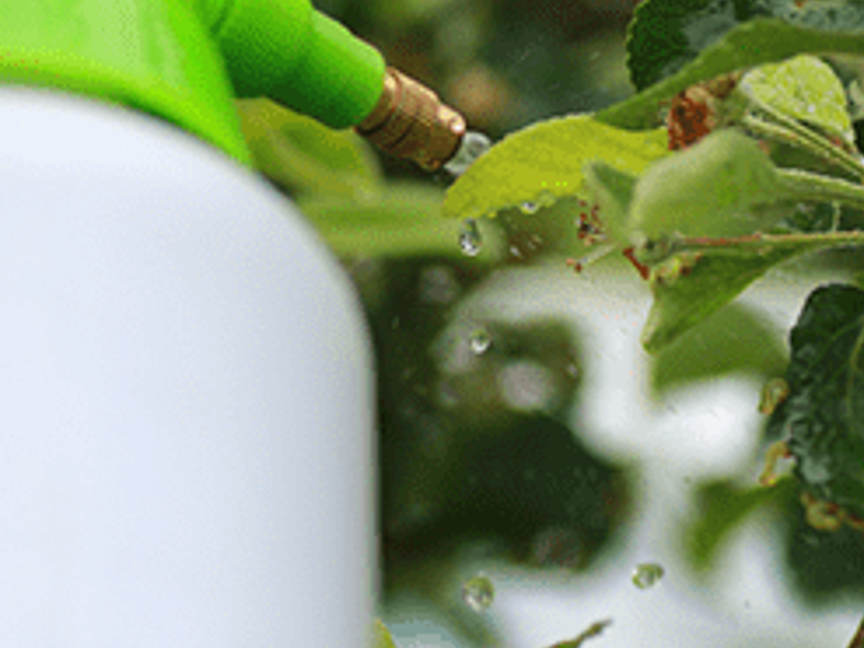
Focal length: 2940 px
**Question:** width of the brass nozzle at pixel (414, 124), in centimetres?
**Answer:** 1.2 centimetres or so.

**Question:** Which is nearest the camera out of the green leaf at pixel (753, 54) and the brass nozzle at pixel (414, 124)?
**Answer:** Pretty sure it's the green leaf.

